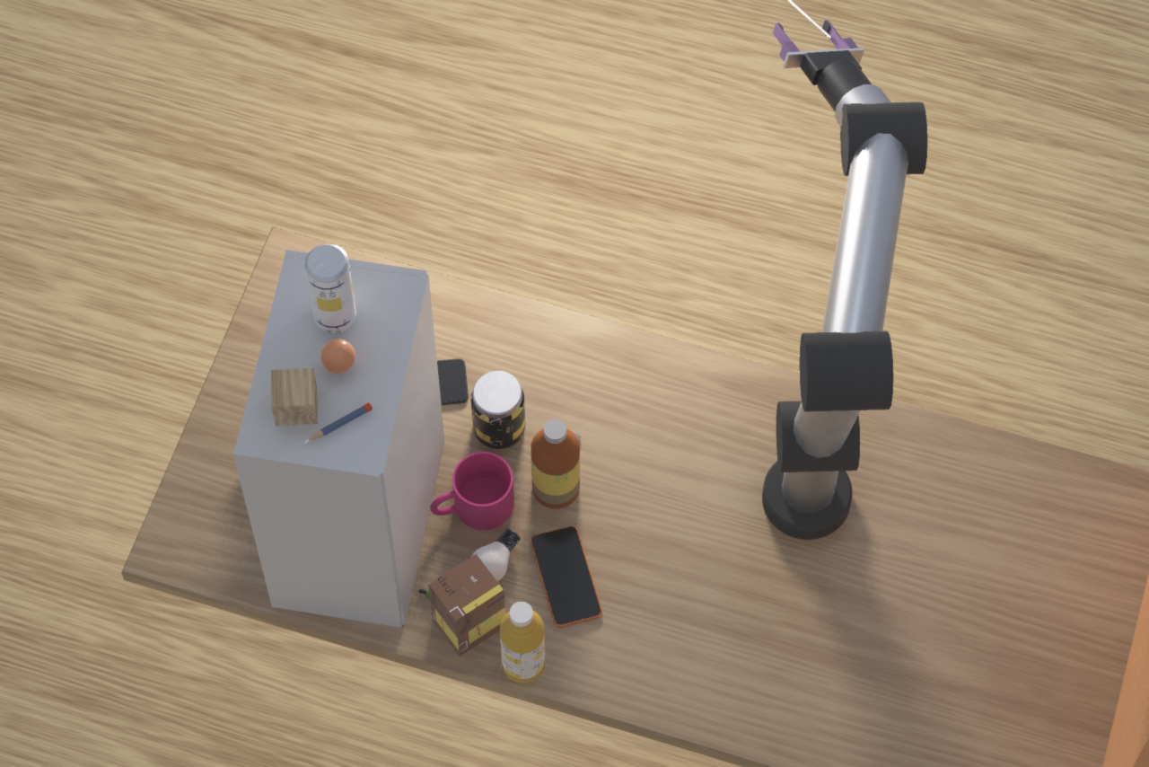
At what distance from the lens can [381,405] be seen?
3.25 metres

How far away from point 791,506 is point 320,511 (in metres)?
0.70

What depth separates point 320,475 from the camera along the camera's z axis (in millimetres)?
3225

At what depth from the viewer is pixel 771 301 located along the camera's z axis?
15.577 feet

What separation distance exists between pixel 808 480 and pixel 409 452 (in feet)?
1.80

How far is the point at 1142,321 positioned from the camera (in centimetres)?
472.9

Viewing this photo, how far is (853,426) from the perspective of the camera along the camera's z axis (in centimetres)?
348.1

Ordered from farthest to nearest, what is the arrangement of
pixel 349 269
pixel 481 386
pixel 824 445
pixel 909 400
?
1. pixel 909 400
2. pixel 481 386
3. pixel 824 445
4. pixel 349 269

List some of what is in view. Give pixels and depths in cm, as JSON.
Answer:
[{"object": "can", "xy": [330, 288], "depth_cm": 319.2}, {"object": "phone", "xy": [565, 577], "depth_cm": 363.8}]

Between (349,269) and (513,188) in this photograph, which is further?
(513,188)

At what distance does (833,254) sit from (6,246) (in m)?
1.49

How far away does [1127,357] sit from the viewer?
4694 mm

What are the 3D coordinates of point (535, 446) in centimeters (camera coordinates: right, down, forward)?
(-5.3, 8.5, 359.0)

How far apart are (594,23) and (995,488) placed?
1.65m

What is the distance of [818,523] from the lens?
3646mm

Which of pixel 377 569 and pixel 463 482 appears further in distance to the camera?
pixel 463 482

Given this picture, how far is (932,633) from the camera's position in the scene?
360.7 cm

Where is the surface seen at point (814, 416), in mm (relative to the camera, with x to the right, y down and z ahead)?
(298, 41, 3303)
